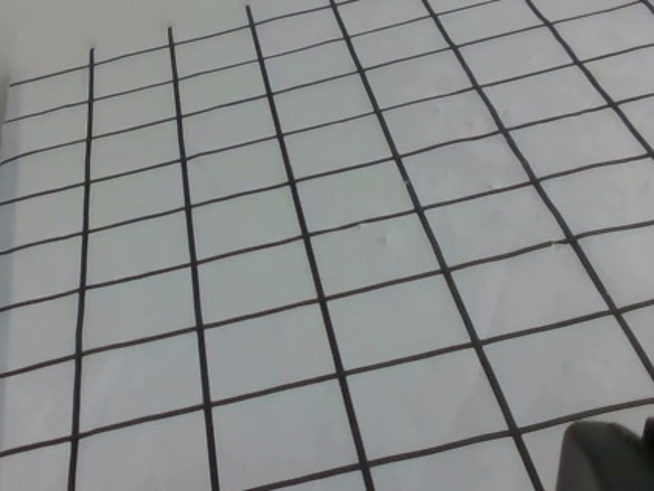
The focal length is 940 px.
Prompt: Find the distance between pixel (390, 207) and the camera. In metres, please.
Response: ~0.403 meters

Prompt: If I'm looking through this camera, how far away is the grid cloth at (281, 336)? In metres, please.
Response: ~0.356 meters

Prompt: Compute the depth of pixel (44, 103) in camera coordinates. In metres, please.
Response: ~0.519 meters

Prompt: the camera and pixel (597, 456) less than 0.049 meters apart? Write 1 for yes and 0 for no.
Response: 0

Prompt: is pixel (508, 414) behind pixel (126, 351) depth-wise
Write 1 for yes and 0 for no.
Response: 0

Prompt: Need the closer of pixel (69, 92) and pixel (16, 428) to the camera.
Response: Pixel (16, 428)

